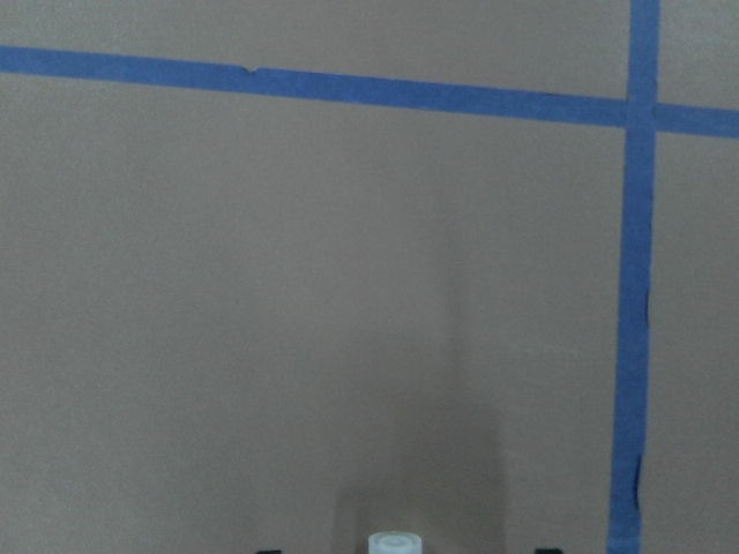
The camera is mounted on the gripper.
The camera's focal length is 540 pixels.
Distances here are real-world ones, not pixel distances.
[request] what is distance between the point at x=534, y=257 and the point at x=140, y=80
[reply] about 0.150 m
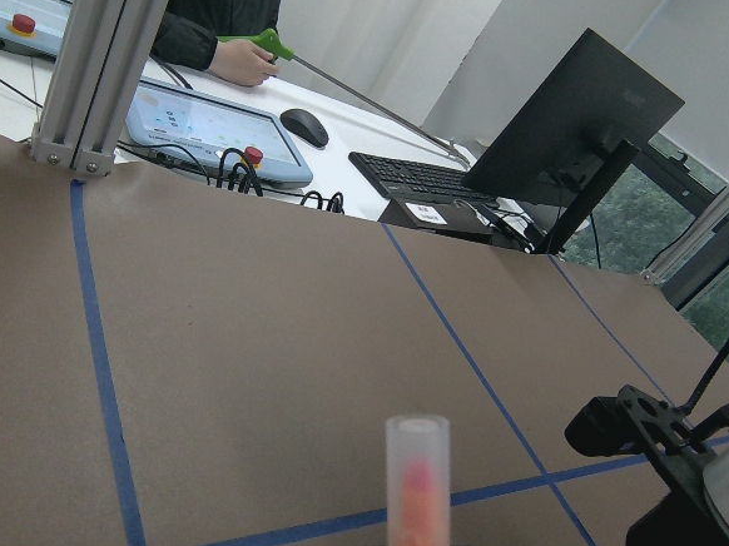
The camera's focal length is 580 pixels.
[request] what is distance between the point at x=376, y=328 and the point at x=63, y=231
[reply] about 0.306 m
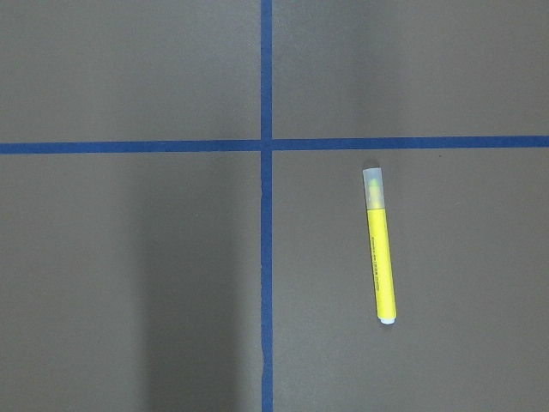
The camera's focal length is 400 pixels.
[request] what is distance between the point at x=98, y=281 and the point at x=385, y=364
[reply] about 0.270 m
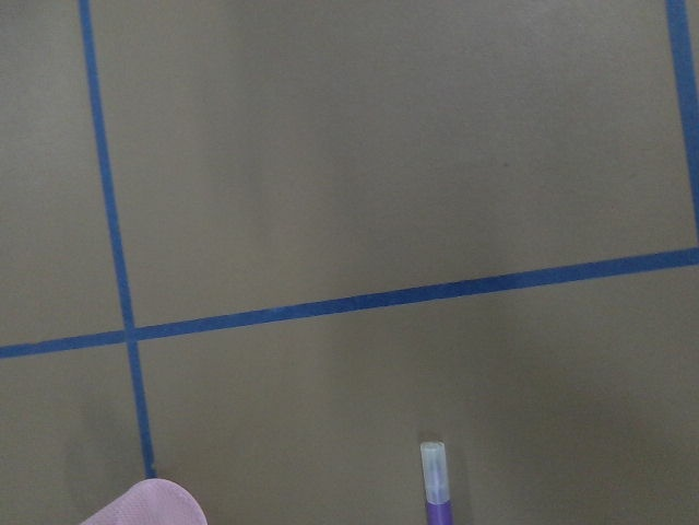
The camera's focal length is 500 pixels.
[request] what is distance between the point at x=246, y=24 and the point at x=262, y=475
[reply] about 0.323 m
